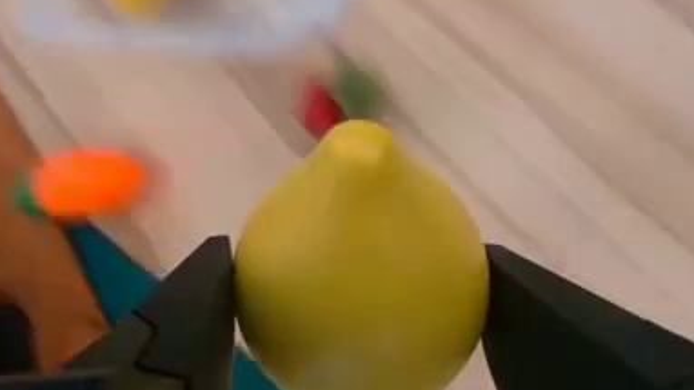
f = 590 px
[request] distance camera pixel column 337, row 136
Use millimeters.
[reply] 82 mm
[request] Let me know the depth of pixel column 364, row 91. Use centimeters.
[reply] 26 cm
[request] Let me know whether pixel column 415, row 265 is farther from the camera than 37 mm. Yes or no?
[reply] yes
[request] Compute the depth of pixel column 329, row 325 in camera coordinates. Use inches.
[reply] 3 in
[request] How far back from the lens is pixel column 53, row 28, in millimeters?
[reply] 371 mm
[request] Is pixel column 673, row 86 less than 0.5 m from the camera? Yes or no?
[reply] yes
